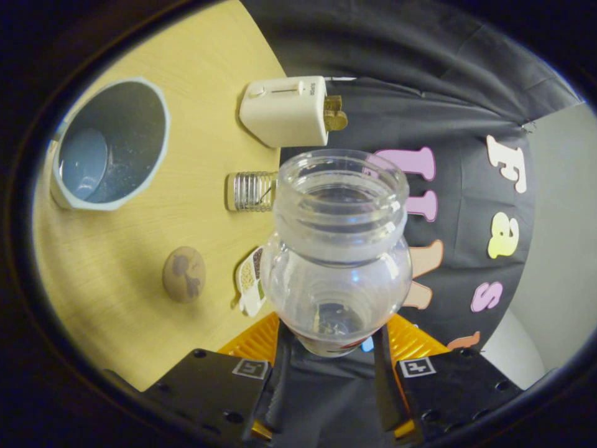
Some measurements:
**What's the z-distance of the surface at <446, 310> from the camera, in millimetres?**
around 682 millimetres

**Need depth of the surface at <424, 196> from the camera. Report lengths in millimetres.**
around 702 millimetres

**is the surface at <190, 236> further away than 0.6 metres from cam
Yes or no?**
no

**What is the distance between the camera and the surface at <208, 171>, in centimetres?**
around 32.5 centimetres

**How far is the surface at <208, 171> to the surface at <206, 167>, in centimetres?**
around 0.9 centimetres

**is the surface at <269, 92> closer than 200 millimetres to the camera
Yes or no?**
no

